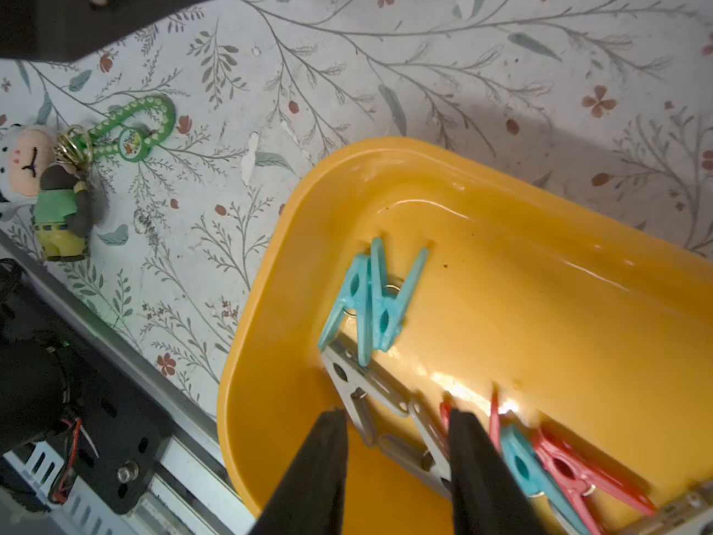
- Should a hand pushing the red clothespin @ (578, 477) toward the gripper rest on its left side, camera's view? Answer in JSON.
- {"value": "no"}
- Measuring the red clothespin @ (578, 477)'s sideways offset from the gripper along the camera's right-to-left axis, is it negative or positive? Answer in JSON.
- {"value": "negative"}
